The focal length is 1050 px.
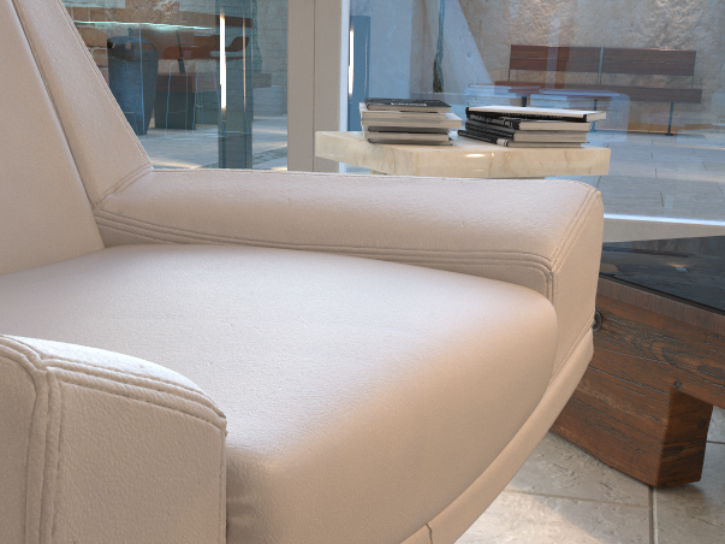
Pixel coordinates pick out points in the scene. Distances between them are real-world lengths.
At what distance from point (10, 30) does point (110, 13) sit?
2277mm

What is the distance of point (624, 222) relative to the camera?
10.7ft

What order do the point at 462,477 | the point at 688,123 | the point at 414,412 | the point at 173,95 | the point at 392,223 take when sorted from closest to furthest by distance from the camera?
1. the point at 414,412
2. the point at 462,477
3. the point at 392,223
4. the point at 688,123
5. the point at 173,95

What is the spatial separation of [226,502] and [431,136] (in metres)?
1.60

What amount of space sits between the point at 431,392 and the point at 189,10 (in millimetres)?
2809

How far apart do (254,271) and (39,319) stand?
0.96ft

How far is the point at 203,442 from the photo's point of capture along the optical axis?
0.69m

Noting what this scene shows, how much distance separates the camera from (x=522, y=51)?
3296 mm

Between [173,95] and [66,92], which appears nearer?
[66,92]

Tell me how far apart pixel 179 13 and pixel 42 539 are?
124 inches

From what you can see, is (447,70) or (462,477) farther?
(447,70)

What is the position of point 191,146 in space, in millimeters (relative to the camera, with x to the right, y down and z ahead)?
(-570, -411, 3614)

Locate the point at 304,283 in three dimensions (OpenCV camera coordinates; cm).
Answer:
(-6, 1, 119)

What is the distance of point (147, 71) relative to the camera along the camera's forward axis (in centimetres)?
360

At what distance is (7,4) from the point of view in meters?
1.42

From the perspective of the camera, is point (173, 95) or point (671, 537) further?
point (173, 95)

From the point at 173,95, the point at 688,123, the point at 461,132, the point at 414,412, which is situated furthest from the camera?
the point at 173,95

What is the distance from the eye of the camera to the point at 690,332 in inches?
64.3

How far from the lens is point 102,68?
3.64 metres

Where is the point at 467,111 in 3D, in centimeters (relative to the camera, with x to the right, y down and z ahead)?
(24, -36, 246)

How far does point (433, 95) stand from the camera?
3.39m

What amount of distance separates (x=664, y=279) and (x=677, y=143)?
1609 mm

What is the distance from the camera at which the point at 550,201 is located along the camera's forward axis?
133 centimetres
